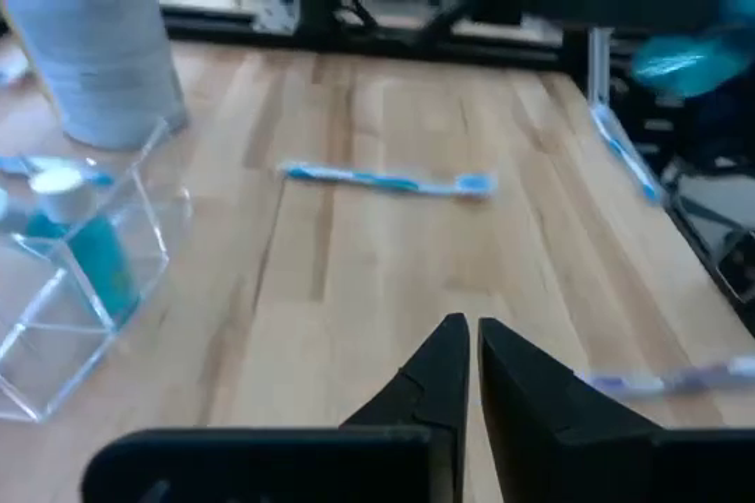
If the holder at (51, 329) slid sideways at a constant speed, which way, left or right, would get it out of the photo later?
Right
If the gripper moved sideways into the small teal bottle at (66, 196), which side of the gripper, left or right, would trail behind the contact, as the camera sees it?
Right
